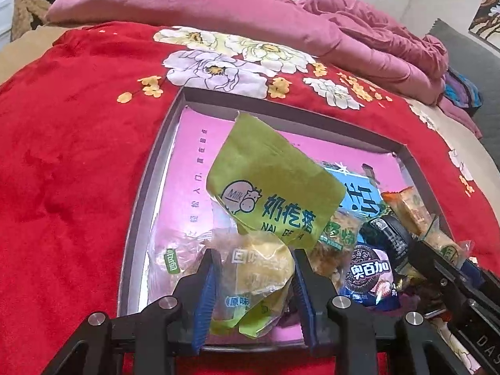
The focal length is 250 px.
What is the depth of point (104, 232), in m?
0.142
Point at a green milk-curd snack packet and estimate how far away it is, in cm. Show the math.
Position in the image: (274, 192)
Endpoints: (243, 233), (296, 148)
Apparent size = √((296 − 243)² + (233 − 148)²) = 100 px
True size ≈ 4.2 cm
Distance = focal length × true size / apparent size = 250 × 4.2 / 100 = 10.5 cm
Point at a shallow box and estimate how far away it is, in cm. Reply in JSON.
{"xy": [144, 200], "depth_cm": 14.6}
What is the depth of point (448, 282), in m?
0.107
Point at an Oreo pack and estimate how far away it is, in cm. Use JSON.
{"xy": [369, 275], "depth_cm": 15.4}
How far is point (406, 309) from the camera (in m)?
0.165
